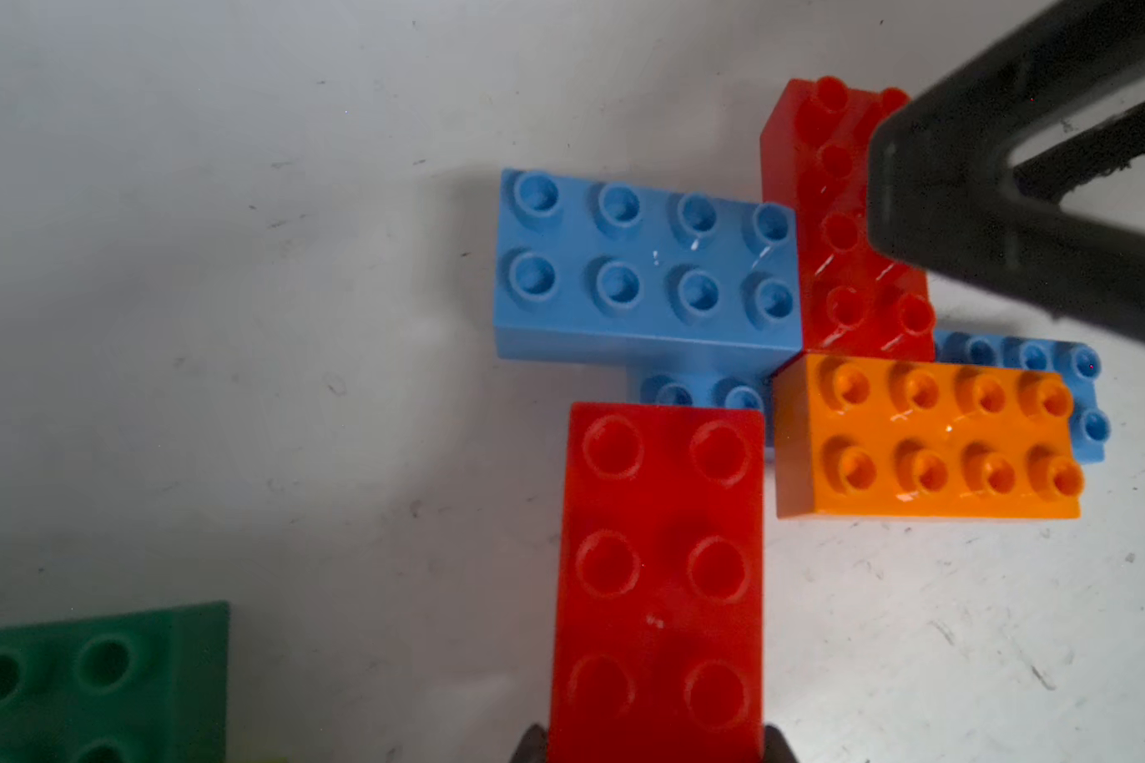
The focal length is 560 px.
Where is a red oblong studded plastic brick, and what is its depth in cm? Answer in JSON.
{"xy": [655, 742], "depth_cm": 8.2}
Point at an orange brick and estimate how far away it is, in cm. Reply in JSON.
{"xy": [900, 439], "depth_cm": 11.8}
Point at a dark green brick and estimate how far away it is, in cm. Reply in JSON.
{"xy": [15, 728], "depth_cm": 9.6}
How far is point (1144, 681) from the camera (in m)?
0.162
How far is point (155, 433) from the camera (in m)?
0.127
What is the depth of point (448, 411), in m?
0.140
